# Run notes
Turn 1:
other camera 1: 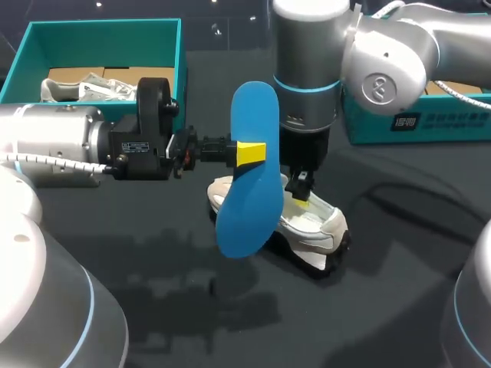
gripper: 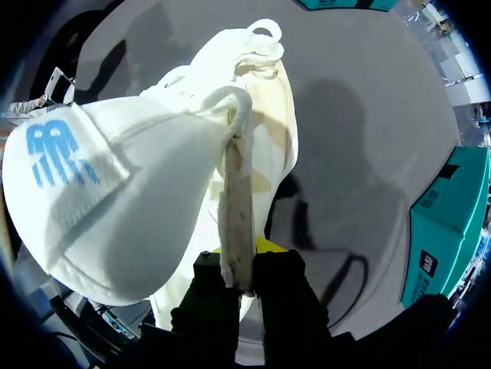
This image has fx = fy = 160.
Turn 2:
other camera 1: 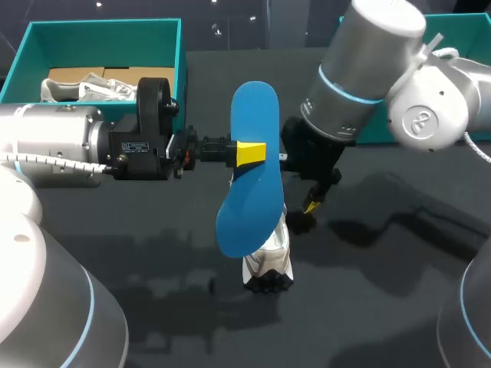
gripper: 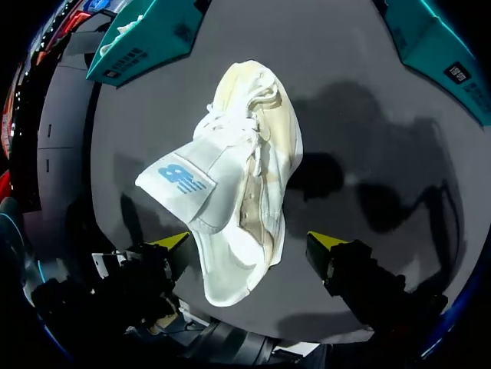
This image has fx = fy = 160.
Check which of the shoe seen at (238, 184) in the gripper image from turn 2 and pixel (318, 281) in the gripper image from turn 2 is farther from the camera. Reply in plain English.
In terms of distance to the camera, between the shoe seen at (238, 184) in the gripper image from turn 2 and pixel (318, 281) in the gripper image from turn 2 the larger belongs to pixel (318, 281) in the gripper image from turn 2.
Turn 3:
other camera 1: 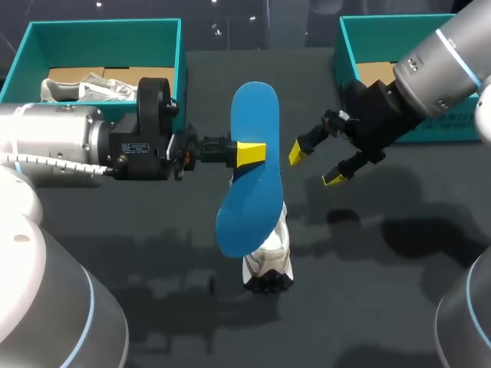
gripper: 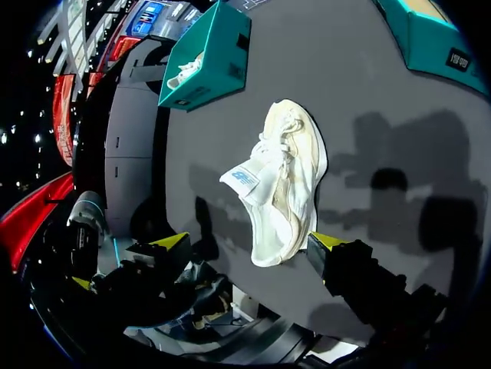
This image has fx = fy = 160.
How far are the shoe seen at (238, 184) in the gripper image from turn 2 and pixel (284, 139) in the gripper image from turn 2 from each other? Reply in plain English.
The straight-line distance between the shoe seen at (238, 184) in the gripper image from turn 2 and pixel (284, 139) in the gripper image from turn 2 is 79mm.
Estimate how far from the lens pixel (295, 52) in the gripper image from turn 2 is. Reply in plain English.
The distance from the camera to pixel (295, 52) in the gripper image from turn 2 comes out to 186mm.
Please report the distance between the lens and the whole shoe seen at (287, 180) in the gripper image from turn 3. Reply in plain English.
Seen from the camera, the whole shoe seen at (287, 180) in the gripper image from turn 3 lies at a depth of 221mm.
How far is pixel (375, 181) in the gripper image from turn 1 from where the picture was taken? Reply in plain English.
The distance between the lens and pixel (375, 181) in the gripper image from turn 1 is 185mm.
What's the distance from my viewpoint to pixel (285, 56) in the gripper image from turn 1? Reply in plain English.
The distance from the camera to pixel (285, 56) in the gripper image from turn 1 is 178mm.
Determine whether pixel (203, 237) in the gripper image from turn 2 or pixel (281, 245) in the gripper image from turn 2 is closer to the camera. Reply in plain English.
Comparing how far pixel (203, 237) in the gripper image from turn 2 and pixel (281, 245) in the gripper image from turn 2 are from the camera, the nearer is pixel (203, 237) in the gripper image from turn 2.
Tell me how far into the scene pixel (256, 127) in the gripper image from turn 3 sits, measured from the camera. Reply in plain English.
As far as I can tell, pixel (256, 127) in the gripper image from turn 3 is 374mm from the camera.
